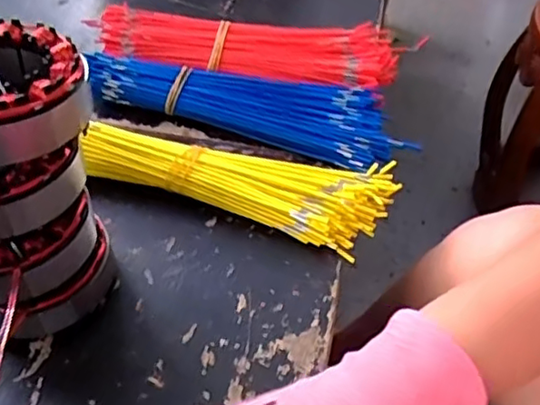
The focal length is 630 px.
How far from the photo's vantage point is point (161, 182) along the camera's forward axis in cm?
43.6

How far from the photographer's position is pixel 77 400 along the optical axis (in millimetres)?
341

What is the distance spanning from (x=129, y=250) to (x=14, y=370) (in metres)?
0.101

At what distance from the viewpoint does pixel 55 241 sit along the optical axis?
0.328 metres

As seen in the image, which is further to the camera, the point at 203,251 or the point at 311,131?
the point at 311,131

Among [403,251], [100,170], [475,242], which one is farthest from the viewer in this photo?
[403,251]

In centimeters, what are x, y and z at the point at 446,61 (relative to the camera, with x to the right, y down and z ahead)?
(42.8, -34.1, 153.3)

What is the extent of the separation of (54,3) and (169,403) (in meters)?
0.466

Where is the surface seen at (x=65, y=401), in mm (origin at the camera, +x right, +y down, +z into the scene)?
(-110, 108, 341)

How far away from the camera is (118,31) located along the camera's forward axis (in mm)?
547

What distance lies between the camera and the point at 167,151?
0.443 m

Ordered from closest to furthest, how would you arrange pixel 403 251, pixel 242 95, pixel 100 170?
pixel 100 170, pixel 242 95, pixel 403 251

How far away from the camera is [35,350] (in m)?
0.362

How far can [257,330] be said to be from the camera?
0.371 meters

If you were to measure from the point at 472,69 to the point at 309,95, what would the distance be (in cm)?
117.4

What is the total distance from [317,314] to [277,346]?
0.033 metres

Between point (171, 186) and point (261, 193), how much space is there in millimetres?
65

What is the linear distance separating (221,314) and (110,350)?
67mm

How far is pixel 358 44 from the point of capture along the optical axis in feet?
1.769

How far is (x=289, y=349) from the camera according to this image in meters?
0.362

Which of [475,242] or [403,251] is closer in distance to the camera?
[475,242]

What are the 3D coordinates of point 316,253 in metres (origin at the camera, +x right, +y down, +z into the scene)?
(0.030, 0.033, 0.410)

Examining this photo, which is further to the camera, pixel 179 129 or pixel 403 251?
pixel 403 251
